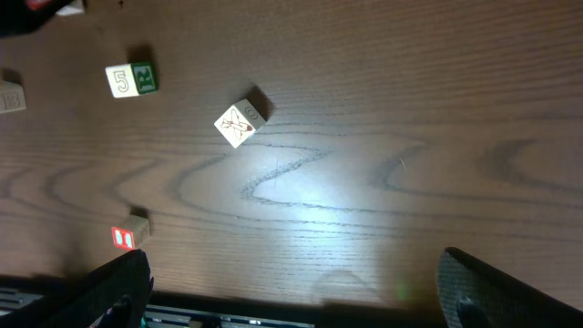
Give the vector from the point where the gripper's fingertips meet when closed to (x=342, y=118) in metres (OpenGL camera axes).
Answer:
(0.049, 0.074, -0.174)

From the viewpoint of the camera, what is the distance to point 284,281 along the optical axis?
1.175ft

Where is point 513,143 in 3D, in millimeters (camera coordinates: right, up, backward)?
(184, 16, -240)

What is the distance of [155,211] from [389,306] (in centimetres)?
30.2

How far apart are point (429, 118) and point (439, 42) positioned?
0.198 ft

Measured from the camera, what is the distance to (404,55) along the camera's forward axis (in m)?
0.237

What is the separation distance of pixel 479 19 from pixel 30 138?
51.1 cm

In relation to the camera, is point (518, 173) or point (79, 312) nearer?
point (79, 312)

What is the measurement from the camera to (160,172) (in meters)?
0.347

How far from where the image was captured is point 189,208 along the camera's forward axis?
1.166 feet

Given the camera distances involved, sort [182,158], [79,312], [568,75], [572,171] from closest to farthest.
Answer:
[79,312]
[568,75]
[572,171]
[182,158]

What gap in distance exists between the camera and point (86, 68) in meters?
0.321

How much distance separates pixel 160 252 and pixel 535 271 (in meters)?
0.422

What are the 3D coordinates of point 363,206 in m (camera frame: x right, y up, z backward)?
(0.075, -0.044, -0.295)

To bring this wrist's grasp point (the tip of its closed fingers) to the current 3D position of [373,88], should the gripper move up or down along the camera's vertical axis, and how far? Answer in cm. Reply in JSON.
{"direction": "up", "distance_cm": 9.8}

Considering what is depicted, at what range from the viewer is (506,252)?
0.275 meters

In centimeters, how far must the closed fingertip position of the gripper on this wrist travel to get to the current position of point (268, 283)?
29.6

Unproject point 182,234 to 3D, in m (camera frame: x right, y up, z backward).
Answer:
(-0.135, -0.091, -0.374)

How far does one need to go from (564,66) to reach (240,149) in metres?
0.274

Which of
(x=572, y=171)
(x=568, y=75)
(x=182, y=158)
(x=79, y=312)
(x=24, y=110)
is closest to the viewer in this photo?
(x=79, y=312)

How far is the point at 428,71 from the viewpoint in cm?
23.7

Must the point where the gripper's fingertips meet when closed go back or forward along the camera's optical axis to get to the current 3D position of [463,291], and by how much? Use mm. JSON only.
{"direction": "back", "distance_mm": 17}

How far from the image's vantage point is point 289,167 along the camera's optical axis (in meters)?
0.301

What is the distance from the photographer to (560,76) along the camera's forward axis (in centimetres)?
21.6

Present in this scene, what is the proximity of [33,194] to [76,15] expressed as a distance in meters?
0.276

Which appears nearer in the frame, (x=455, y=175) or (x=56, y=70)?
(x=455, y=175)

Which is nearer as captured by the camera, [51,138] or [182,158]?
[182,158]
